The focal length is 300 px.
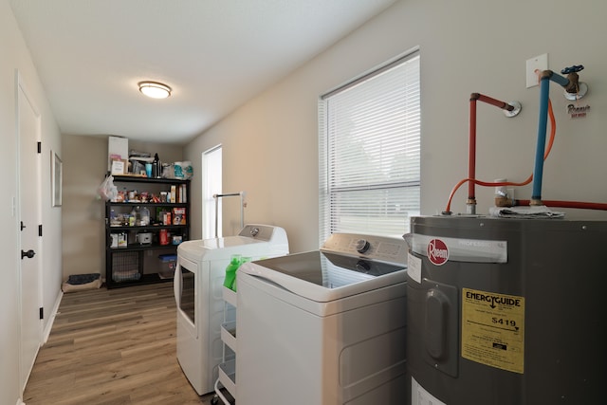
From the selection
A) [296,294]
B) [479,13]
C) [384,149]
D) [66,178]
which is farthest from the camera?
[66,178]

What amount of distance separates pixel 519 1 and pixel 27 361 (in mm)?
3472

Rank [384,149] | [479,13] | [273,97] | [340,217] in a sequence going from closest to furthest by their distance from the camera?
1. [479,13]
2. [384,149]
3. [340,217]
4. [273,97]

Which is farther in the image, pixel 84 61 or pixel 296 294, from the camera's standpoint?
pixel 84 61

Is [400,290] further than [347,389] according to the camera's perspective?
Yes

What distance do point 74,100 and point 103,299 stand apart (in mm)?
2488

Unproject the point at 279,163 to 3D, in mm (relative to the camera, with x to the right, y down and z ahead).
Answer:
(-208, -335, 2576)

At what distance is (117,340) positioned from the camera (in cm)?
272

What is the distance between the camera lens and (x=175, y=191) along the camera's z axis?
5043mm

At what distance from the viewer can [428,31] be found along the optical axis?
147 centimetres

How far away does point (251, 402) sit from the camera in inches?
52.2

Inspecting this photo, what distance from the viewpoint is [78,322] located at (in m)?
3.15

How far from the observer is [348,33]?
1.91 meters

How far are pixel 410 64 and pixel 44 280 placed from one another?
353cm

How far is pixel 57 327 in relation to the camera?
9.84 feet

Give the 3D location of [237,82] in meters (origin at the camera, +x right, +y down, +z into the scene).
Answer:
(-0.58, -1.05, 2.62)

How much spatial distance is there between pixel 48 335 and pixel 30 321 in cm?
79

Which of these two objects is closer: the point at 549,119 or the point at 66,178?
the point at 549,119

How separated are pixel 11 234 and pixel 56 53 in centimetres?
133

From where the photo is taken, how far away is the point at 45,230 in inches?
115

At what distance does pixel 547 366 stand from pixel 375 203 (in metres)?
1.20

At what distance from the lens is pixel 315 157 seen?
218 centimetres

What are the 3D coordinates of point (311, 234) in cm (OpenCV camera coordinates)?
(6, 24, 221)
